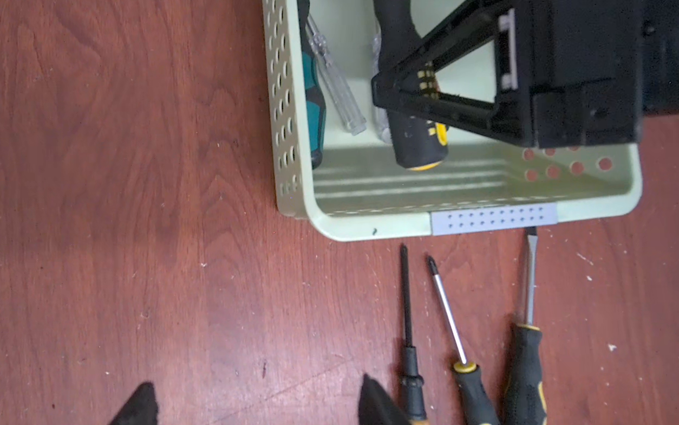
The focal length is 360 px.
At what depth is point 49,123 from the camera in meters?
0.187

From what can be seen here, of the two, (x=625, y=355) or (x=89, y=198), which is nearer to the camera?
(x=89, y=198)

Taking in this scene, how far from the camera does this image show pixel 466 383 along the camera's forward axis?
0.284m

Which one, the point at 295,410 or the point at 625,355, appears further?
the point at 625,355

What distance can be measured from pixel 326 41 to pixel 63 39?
17.5 centimetres

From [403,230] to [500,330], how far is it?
0.563 ft

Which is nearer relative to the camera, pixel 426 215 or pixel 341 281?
pixel 426 215

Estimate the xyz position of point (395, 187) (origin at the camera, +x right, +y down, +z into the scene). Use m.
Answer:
(0.037, -0.018, 0.279)

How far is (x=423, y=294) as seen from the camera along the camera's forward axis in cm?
28.8

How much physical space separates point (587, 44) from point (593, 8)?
0.011 meters

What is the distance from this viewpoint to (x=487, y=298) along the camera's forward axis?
0.310 m

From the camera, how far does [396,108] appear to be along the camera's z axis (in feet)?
0.704

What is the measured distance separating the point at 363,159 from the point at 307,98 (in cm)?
6.8

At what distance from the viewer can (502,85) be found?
6.48 inches

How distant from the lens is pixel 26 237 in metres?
0.182

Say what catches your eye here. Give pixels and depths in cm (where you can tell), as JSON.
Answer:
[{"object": "black-and-yellow rubber-handled screwdriver", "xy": [403, 25]}, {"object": "pale green perforated plastic bin", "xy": [369, 226], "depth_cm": 17.8}]

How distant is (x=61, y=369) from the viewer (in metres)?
0.189

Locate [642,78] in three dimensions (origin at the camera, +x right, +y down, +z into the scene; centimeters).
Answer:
(9.8, -4.3, 14.2)
